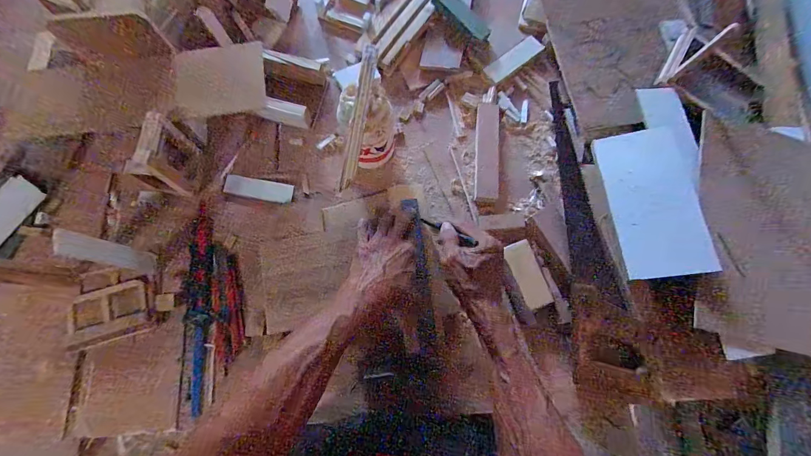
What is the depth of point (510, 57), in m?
0.61
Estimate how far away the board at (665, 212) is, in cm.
50.4
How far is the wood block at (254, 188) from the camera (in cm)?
55.4
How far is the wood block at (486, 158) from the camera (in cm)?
57.2
